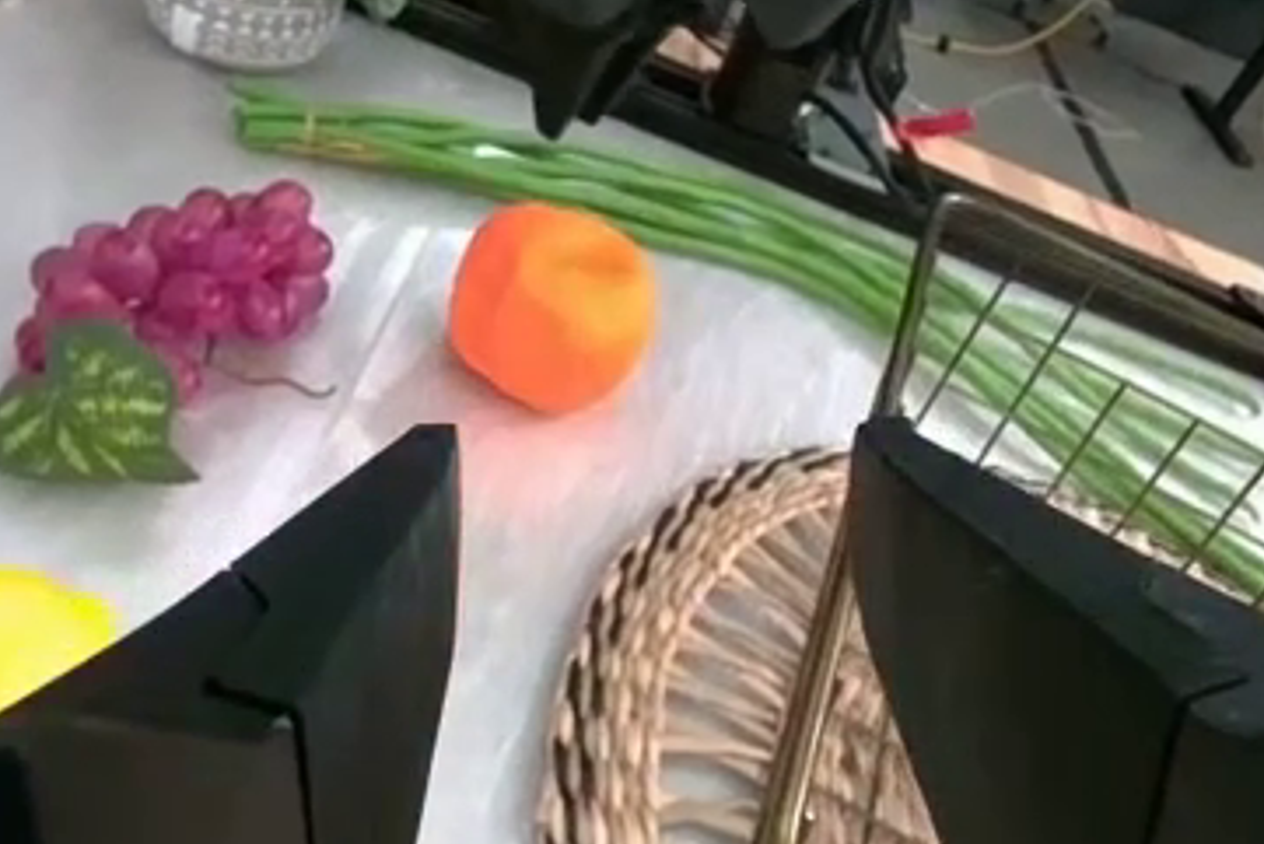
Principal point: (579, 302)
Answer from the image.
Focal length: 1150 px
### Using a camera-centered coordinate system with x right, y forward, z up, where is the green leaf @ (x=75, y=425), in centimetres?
[-13.1, 30.4, -3.6]

